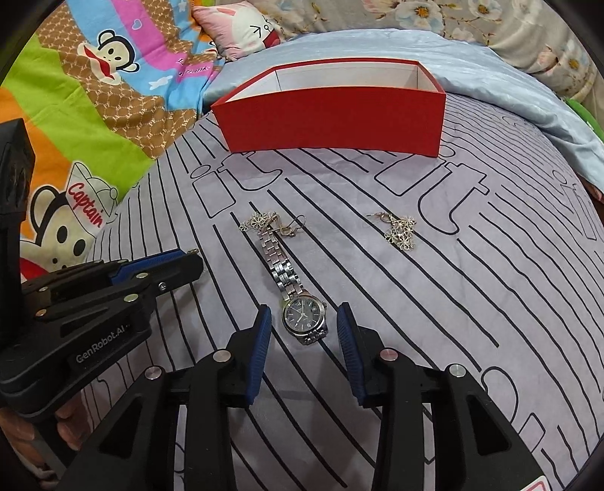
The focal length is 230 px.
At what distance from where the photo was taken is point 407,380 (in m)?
0.062

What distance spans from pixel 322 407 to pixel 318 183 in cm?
16.3

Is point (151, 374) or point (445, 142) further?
point (445, 142)

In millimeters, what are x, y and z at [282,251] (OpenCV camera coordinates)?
(-13, -2, 152)

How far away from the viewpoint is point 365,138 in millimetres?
192

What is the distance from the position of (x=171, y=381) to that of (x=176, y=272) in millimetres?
72

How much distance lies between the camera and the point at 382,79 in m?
0.263

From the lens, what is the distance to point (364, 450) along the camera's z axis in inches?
3.24

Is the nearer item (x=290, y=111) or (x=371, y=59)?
(x=290, y=111)

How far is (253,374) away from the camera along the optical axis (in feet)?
0.243

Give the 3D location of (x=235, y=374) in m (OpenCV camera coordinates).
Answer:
(-0.024, 0.042, 0.072)

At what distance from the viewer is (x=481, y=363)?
9.0 cm

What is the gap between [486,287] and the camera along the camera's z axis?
4.43 inches

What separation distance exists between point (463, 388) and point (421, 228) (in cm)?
11.5

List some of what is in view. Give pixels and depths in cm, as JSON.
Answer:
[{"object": "watch", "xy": [298, 298], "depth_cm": 13.0}]

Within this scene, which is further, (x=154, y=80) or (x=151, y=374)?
(x=154, y=80)

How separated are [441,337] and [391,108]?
17.4cm

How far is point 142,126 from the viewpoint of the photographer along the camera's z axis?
355 millimetres
